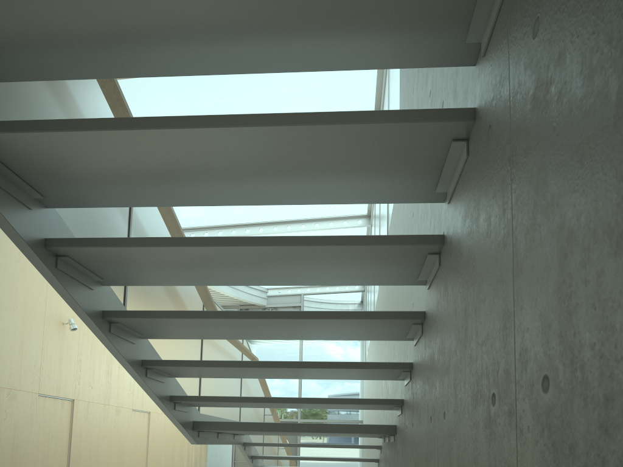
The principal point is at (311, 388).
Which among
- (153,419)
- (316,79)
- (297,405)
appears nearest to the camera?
(297,405)

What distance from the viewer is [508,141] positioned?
43.3 inches

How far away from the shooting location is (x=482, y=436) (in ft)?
4.22

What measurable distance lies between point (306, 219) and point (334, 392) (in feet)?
20.0

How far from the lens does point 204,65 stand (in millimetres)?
1438

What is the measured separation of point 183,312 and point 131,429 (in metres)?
8.58

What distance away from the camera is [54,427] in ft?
25.2

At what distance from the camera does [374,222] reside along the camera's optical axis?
943 cm

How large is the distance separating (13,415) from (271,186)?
624 cm

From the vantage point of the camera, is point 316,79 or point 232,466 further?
point 232,466

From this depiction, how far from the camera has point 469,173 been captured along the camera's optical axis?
1.47 m

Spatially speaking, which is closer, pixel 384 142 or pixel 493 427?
pixel 493 427

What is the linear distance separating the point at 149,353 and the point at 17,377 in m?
4.72

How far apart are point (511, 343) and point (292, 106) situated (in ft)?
23.6

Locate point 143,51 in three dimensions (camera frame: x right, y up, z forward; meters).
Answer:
(-0.45, 0.91, 1.39)

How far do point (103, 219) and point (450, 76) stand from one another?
5.47 feet

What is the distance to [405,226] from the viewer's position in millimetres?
3304

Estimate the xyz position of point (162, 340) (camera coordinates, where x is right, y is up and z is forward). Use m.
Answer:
(-0.95, 0.30, 3.30)

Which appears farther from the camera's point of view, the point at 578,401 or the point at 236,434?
the point at 236,434

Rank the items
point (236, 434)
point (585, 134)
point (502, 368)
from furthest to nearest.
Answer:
point (236, 434), point (502, 368), point (585, 134)

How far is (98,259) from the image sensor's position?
211 centimetres

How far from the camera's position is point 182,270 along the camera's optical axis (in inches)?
87.4

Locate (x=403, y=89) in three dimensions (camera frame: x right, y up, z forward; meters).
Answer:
(0.64, 2.09, 3.62)
